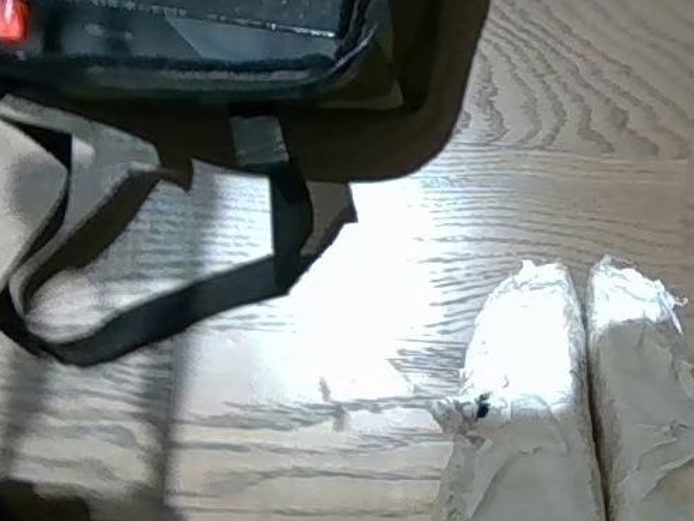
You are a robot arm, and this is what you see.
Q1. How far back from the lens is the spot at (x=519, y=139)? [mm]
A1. about 599 millimetres

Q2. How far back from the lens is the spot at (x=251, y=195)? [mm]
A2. about 621 millimetres

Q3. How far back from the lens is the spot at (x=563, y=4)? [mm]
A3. about 605 millimetres

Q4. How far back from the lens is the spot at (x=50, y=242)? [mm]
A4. about 631 millimetres

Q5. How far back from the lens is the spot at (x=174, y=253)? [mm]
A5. about 624 millimetres

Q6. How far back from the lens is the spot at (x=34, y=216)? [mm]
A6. about 643 millimetres

